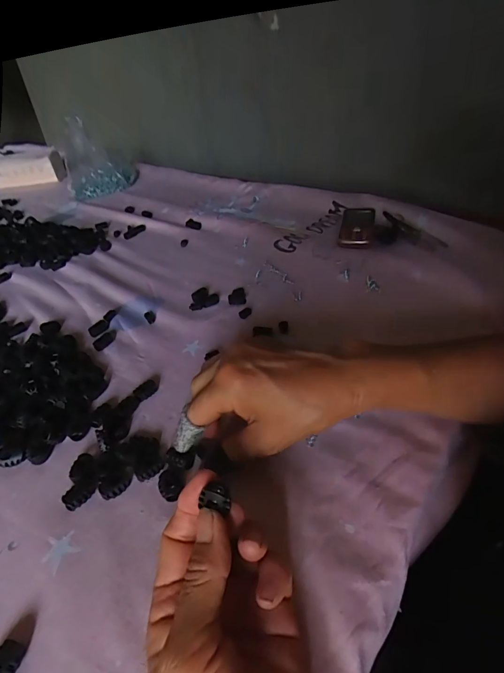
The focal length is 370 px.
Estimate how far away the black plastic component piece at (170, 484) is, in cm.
27.8
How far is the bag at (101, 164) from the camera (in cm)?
79.8
